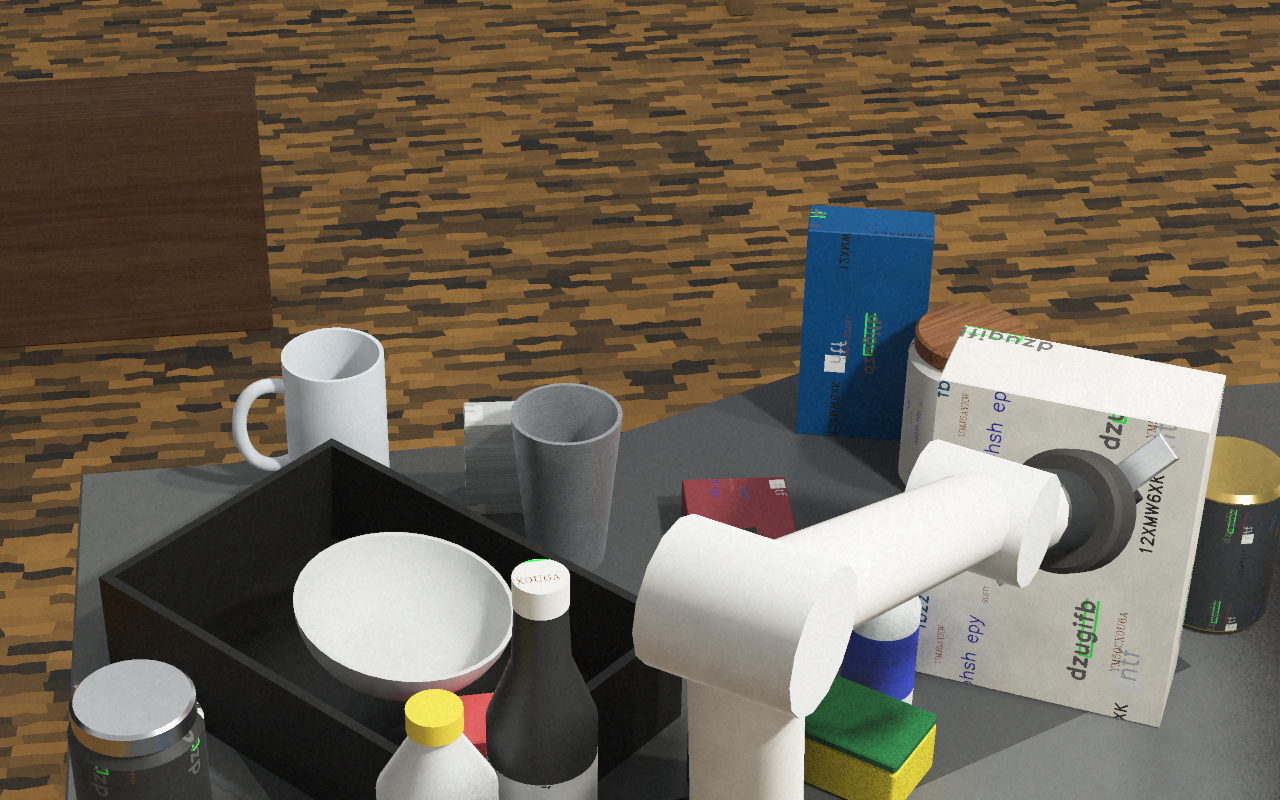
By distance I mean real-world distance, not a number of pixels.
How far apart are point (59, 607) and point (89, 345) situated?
0.55m

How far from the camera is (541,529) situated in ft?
5.35

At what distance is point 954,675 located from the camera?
156.5cm

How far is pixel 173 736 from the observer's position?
1297 millimetres

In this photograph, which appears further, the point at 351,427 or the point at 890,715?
the point at 351,427

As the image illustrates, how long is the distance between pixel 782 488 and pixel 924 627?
18.2 centimetres

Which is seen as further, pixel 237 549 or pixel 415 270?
pixel 415 270

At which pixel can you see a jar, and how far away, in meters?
(138,735), 1.286 meters

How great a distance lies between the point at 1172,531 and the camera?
1.45m

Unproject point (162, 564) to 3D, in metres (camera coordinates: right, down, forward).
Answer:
(-0.299, 0.103, 1.554)

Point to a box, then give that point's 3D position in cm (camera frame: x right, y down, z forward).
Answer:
[1110,609], at (28.4, 12.7, 149.8)

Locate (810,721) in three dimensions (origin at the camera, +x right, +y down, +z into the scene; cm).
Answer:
(10.1, 19.1, 147.1)

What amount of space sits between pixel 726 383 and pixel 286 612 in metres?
1.60

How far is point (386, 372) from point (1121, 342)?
0.96 m

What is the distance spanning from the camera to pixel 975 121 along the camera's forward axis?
3790 mm

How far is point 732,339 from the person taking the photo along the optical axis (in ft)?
10.67

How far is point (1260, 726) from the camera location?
1536 millimetres

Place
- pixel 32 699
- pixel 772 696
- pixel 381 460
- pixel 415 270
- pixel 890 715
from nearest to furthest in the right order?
1. pixel 772 696
2. pixel 890 715
3. pixel 381 460
4. pixel 32 699
5. pixel 415 270

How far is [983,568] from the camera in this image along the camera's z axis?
1181 millimetres
